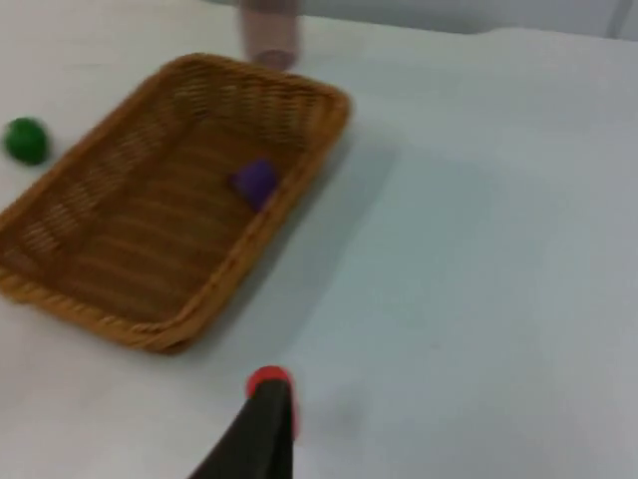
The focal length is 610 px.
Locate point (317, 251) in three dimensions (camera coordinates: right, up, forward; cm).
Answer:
(0.0, 0.4, 50.6)

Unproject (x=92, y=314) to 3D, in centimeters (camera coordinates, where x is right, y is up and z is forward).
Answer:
(-14.9, -3.8, 40.3)

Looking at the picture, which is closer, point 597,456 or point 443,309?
point 597,456

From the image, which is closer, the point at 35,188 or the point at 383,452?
the point at 383,452

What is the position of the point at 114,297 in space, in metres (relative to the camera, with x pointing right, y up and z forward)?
(-0.159, -0.032, 0.477)

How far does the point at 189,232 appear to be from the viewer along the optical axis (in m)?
0.52

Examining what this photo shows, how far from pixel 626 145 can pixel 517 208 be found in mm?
135

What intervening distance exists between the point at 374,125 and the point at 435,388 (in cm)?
29.2

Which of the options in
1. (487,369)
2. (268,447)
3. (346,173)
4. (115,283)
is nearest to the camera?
(268,447)

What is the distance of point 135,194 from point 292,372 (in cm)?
23.4

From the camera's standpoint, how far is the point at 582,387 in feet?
1.36

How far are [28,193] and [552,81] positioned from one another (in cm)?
51.3

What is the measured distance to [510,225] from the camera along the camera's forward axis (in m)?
0.51

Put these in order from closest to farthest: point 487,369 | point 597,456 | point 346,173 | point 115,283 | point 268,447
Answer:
point 268,447
point 597,456
point 487,369
point 115,283
point 346,173

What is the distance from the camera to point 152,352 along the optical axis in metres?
0.45

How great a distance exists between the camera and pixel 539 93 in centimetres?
62.3

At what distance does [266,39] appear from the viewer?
0.65 meters

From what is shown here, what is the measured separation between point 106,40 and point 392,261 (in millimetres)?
483

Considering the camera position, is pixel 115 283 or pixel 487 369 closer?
pixel 487 369

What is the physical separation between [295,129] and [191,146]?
10.4 centimetres

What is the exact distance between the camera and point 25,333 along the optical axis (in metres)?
0.47

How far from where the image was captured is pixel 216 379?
435 mm

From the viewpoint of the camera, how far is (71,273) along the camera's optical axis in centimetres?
49.6
